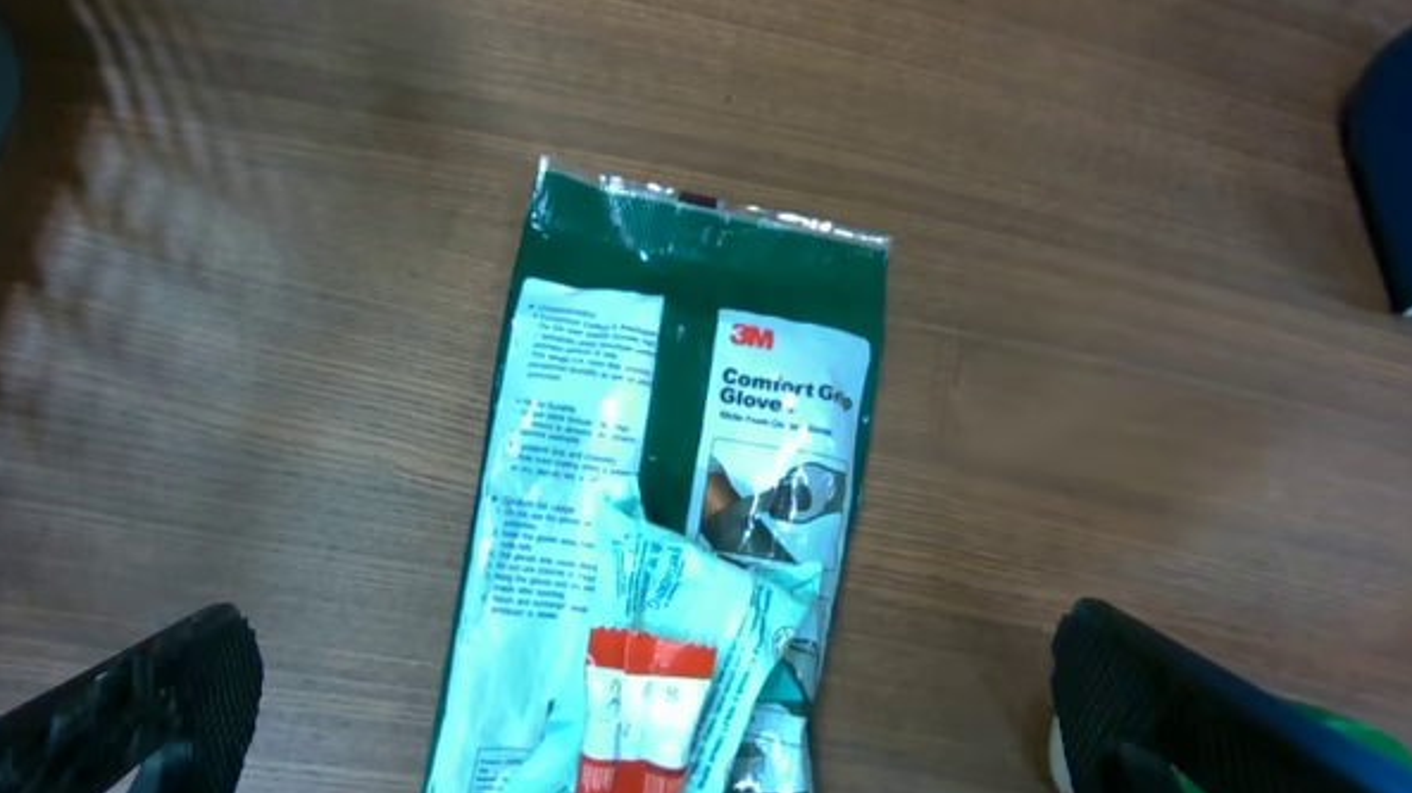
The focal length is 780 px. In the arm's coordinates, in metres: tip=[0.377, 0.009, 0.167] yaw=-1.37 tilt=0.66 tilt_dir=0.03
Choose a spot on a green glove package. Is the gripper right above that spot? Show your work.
Green glove package: pixel (684, 398)
Spot straight below the gripper: (601, 575)
Error right in the picture ≈ 0.029 m
Error up in the picture ≈ 0.057 m
Picture right, in the arm's axes = (cos(yaw), sin(yaw)) = (cos(-1.37), sin(-1.37)) = (0.199, -0.980)
Picture up, in the arm's axes = (-sin(yaw), cos(yaw)) = (0.980, 0.199)
Move = error right × picture right + error up × picture up = 0.029 × (0.199, -0.980) + 0.057 × (0.980, 0.199) = (0.062, -0.017) m
Target = tip + move = (0.377, 0.009) + (0.062, -0.017) = (0.439, -0.008) m
Length of the move = √(0.062² + (-0.017)²) = 0.064 m
Lined up (within 0.02 m)? 0.064 ≥ 0.02, so no
